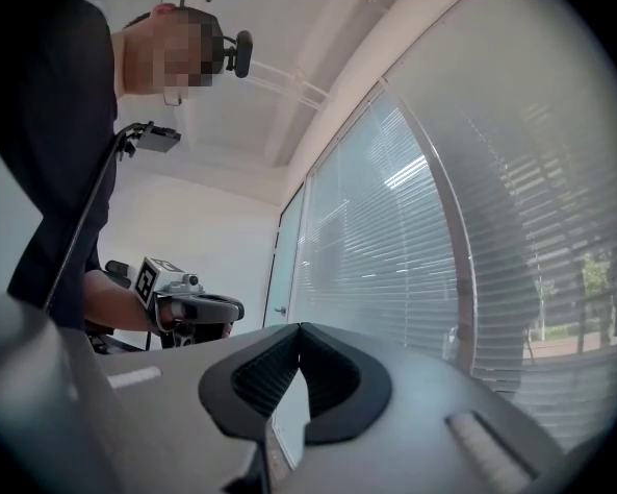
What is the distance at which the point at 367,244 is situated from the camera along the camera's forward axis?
1.929 ft

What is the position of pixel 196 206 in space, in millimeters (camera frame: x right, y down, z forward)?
(-1434, -516, 1722)

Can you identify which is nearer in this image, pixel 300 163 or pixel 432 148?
pixel 432 148

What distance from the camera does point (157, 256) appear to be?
4.611 ft

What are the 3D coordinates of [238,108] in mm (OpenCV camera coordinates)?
(-883, -1786, 1537)

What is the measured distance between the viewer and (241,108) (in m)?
1.541

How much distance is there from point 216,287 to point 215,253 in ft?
1.283

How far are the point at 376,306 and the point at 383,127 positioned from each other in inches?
29.74

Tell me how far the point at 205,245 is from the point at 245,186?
3.259 ft

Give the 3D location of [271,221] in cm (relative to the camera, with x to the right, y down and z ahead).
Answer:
(-50.2, -34.3, 206.3)

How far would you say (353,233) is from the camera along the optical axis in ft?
2.233

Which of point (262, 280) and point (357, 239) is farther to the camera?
point (262, 280)

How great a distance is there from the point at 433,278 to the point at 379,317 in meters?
0.212

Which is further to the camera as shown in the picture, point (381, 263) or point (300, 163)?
point (300, 163)

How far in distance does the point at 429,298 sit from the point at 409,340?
12.4cm

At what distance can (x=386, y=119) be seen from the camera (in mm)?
562

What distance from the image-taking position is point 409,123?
42.9 centimetres

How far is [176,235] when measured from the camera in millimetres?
1552

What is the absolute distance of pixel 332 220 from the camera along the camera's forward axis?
0.860 meters

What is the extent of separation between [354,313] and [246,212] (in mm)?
1865

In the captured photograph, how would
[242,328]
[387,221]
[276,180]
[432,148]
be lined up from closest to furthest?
[432,148] < [387,221] < [242,328] < [276,180]

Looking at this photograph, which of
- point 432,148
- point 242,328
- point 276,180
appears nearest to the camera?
point 432,148

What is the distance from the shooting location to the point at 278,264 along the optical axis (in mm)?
1647
